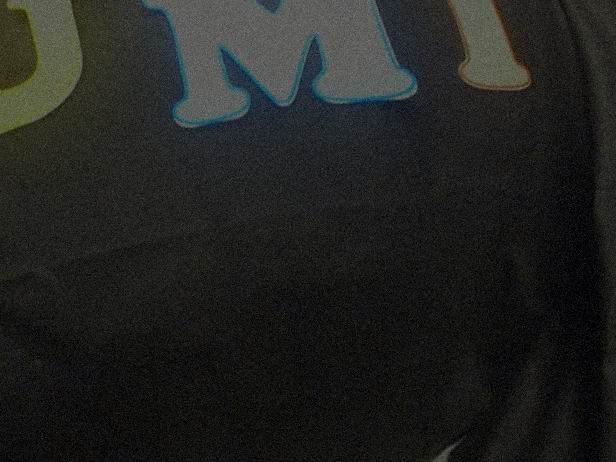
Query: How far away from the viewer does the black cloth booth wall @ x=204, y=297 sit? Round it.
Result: It's 25 inches away.
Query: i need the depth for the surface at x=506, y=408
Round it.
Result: The camera is 34 inches from the surface at x=506, y=408.
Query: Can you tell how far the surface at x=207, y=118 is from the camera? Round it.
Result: Around 22 inches.
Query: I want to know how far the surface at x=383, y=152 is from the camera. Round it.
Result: Somewhere near 24 inches.
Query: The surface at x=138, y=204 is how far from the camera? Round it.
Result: Its depth is about 23 inches.
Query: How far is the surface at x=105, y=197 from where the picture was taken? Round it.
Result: It's 22 inches away.
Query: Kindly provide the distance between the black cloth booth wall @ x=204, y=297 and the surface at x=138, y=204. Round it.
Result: I'd say 8 inches.
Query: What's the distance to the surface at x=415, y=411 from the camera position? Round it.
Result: It's roughly 33 inches from the lens.
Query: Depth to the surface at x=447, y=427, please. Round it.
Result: It's about 36 inches away.
